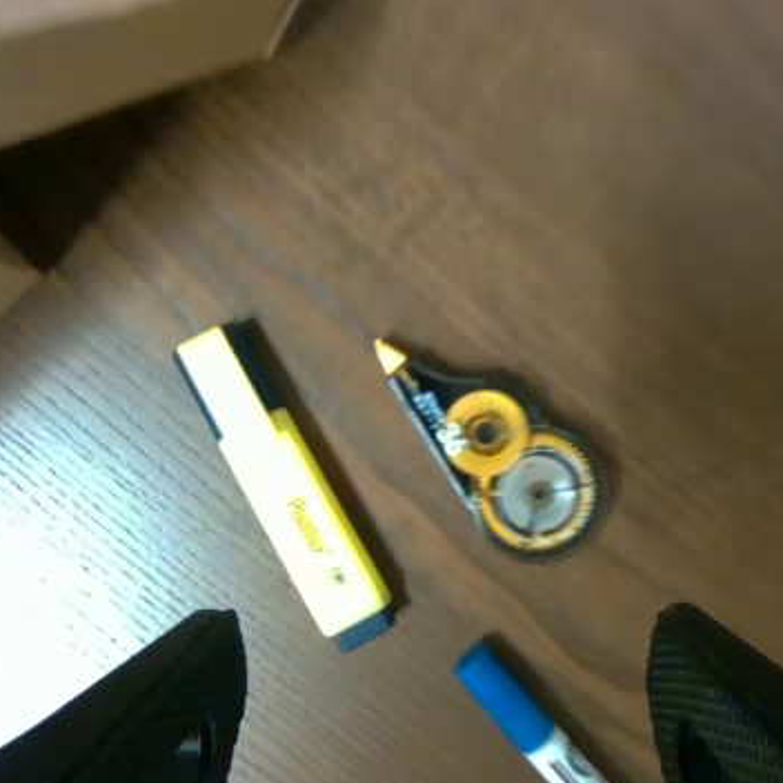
Were the marker at pixel (539, 739) exchanged with an item placed at the very middle of the picture, in which direction, right or left, would the marker at pixel (539, 739) be carried?
(1) right
(2) left
Answer:
2
To push the marker at pixel (539, 739) aside, should the gripper travel along the right or left part of the frame?
(1) left
(2) right
Answer:
2
From the camera's view, if the gripper moved a little rightward, would the space between it and the yellow highlighter at pixel (321, 552) get larger or smaller?
(1) larger
(2) smaller
Answer:
1
Which side of the photo, top or bottom, should a crop start from so that the yellow highlighter at pixel (321, 552) disappears before the marker at pixel (539, 739)?
(1) top
(2) bottom
Answer:
1
